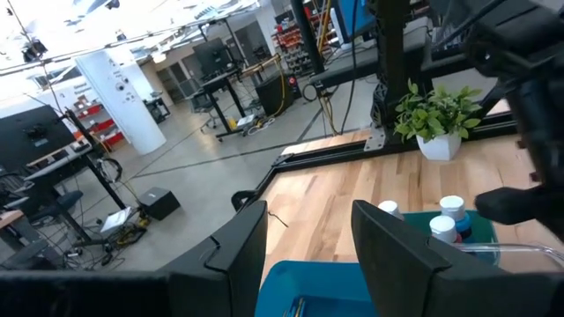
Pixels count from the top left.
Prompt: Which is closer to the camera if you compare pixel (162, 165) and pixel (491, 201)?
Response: pixel (491, 201)

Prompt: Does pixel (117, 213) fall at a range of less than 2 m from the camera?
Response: no

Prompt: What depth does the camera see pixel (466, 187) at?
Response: 0.51 m

